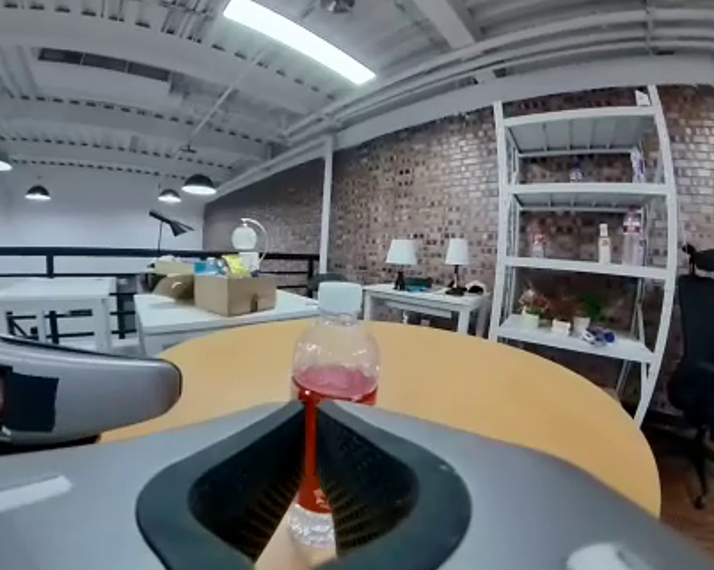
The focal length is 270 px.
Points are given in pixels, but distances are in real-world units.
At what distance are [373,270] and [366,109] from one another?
1744 mm

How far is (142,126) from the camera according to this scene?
2664mm

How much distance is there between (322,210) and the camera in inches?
128.61

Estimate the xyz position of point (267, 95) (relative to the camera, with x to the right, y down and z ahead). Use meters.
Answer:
(-0.906, -2.060, 2.384)

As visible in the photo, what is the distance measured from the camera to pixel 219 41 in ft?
5.657

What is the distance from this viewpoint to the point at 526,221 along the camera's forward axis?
6.393 feet

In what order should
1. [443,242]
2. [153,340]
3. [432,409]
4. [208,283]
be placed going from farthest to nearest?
[443,242], [208,283], [153,340], [432,409]

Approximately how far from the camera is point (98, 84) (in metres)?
1.388

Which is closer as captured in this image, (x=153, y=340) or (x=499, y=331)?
(x=153, y=340)

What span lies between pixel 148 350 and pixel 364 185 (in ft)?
9.134

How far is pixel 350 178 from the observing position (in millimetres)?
3093

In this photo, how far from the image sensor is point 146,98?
71.54 inches

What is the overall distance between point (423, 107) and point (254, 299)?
2597 millimetres

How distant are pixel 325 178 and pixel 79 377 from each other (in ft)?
11.296

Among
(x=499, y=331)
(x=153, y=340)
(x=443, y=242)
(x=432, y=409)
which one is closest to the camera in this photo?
(x=432, y=409)

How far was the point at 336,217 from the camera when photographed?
3274 mm

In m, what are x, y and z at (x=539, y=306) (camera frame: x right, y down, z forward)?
(1.137, 0.140, 1.561)

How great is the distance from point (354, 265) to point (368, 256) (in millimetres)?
228

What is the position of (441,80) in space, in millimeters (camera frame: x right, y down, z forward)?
(798, -1750, 1976)

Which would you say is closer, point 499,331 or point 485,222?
point 499,331

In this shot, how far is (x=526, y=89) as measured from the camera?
1.785m

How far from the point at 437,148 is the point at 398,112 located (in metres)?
0.665

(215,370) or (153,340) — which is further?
(153,340)
